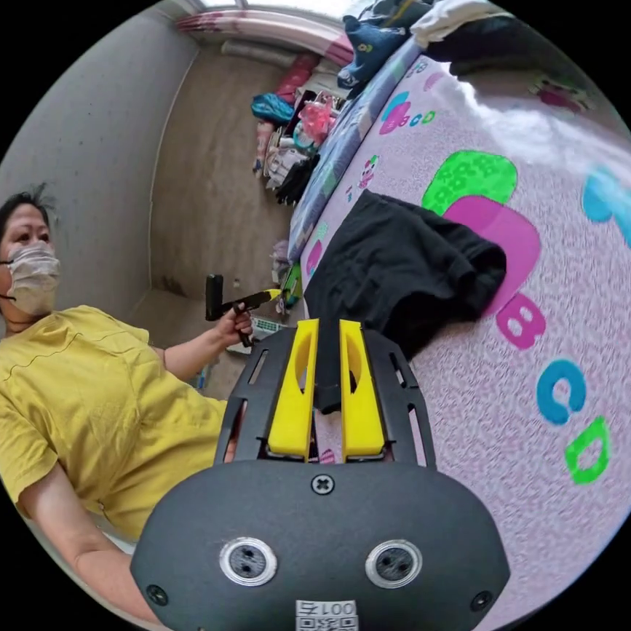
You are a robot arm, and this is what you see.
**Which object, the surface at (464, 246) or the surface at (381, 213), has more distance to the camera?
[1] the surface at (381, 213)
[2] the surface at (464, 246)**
[1]

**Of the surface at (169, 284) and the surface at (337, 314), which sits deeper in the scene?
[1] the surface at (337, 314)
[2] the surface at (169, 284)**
[2]

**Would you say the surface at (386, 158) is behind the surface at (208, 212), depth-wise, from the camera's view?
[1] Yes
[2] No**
[2]

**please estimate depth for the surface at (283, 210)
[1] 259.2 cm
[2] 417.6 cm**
[1]

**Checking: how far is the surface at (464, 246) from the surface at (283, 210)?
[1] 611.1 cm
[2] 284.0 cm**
[2]

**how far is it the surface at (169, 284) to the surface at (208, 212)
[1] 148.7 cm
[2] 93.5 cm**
[1]

